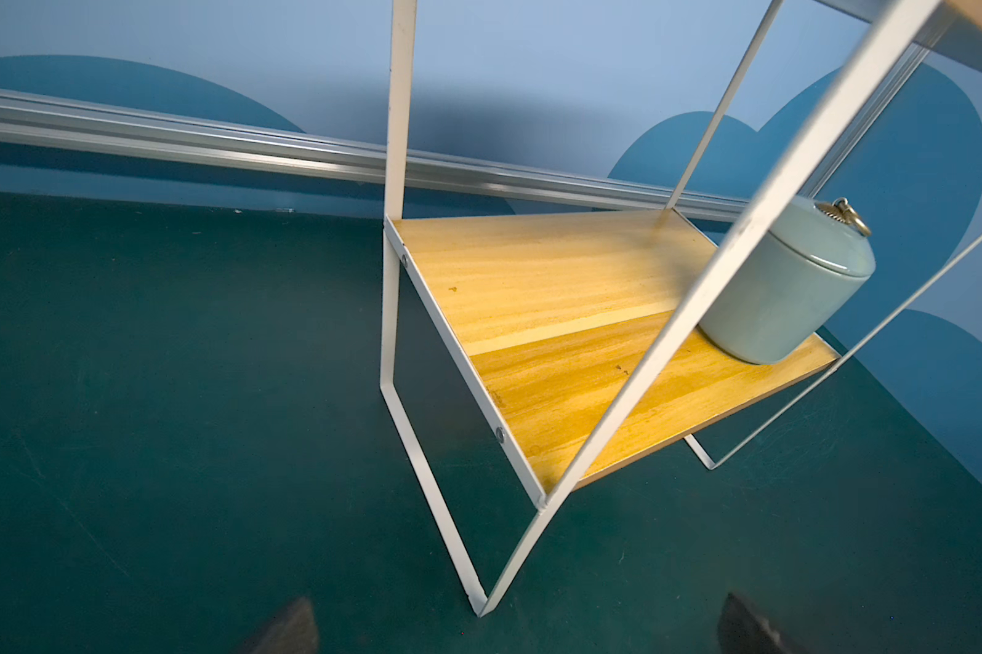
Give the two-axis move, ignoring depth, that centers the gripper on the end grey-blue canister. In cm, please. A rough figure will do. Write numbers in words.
Sixteen centimetres right / four centimetres up.
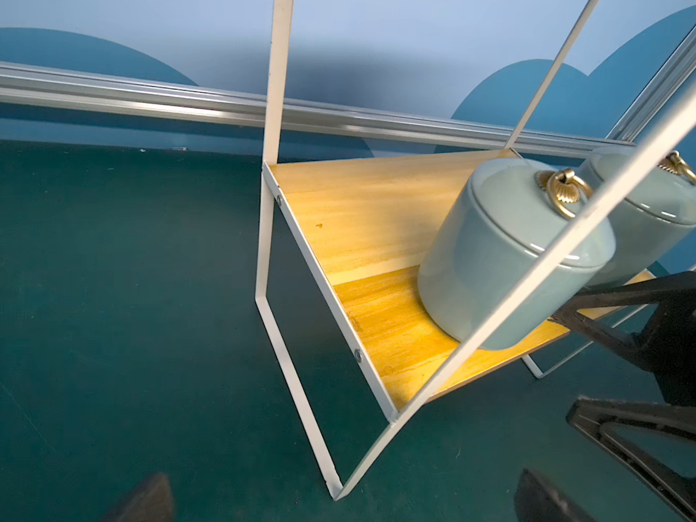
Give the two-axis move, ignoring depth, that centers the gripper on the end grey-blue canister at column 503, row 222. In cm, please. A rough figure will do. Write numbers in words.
Seven centimetres right / four centimetres up.
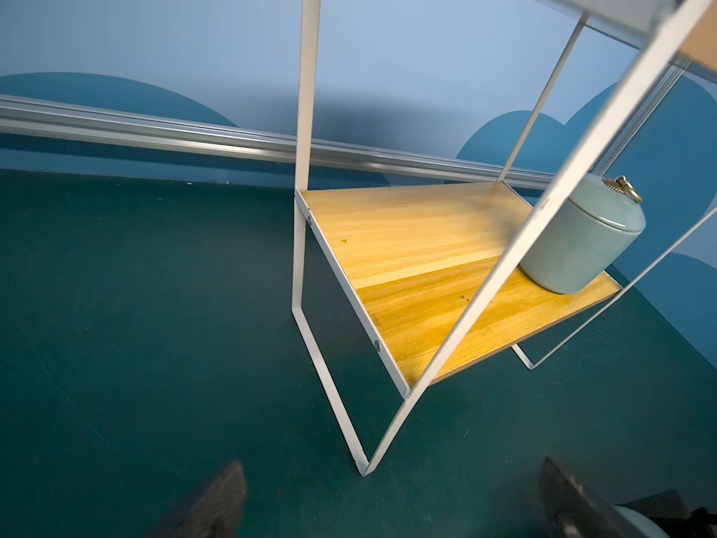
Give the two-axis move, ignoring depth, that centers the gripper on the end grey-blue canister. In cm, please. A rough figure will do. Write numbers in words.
Fifteen centimetres right / three centimetres up.
